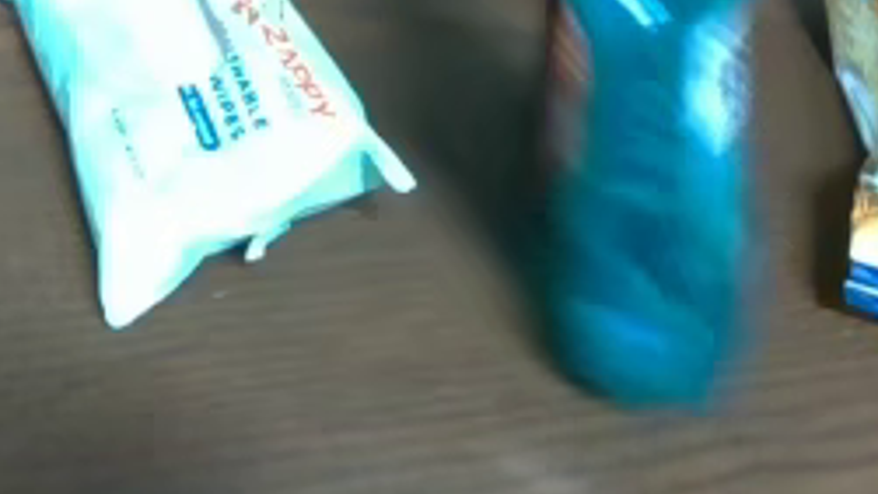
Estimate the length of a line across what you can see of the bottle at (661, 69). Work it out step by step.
Actual size ≈ 4.1 cm
Edge pixels: (551, 67), (747, 71)
Size in the image = √((747 − 551)² + (71 − 67)²) = 196 px
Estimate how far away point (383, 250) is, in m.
0.301
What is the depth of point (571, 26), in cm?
24.1
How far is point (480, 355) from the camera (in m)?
0.285
